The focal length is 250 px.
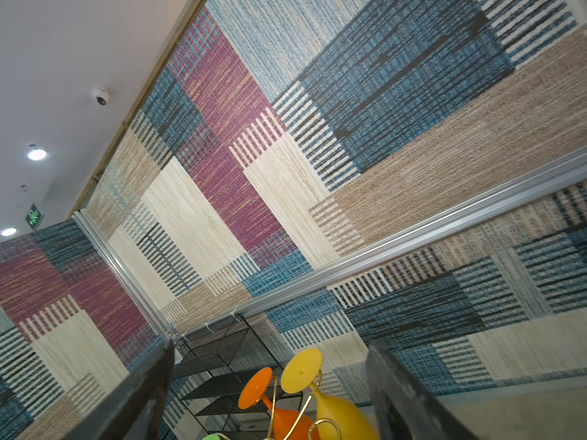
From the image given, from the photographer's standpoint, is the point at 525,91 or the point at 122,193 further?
the point at 122,193

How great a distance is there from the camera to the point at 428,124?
45.0 centimetres

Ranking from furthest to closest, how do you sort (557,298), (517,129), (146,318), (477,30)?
(146,318), (557,298), (517,129), (477,30)

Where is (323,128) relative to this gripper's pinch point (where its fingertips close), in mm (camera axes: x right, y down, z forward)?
(66, -218, 400)

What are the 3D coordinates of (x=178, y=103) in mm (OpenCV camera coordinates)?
(-270, -255, 554)

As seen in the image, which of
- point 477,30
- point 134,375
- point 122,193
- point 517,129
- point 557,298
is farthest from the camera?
point 122,193

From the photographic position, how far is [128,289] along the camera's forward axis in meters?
0.847

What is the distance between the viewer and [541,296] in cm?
50.0

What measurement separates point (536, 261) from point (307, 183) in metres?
0.428

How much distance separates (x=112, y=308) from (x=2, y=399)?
0.295 meters

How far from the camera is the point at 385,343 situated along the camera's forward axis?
2.093ft

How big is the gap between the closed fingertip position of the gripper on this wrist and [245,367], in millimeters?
862

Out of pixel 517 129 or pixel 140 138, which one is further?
pixel 140 138

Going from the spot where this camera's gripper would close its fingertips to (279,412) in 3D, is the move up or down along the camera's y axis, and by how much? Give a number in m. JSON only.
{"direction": "down", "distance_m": 0.267}

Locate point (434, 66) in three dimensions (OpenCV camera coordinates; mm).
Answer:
(224, -231, 420)

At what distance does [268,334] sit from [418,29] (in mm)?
753

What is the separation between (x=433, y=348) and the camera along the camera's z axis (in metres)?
0.601

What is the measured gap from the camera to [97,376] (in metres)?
0.681

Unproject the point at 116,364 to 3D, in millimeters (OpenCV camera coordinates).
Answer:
(-559, 426, 731)

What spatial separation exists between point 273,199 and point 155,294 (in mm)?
601

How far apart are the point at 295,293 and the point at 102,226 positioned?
0.728 m

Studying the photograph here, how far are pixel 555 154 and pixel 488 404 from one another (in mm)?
456

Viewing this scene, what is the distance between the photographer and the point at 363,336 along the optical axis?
652mm

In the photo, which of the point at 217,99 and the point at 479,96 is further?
the point at 217,99

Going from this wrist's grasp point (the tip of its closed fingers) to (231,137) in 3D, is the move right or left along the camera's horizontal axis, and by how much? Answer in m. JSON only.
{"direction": "left", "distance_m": 0.133}

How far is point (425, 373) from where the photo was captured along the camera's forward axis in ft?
2.050

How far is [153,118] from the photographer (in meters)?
0.587
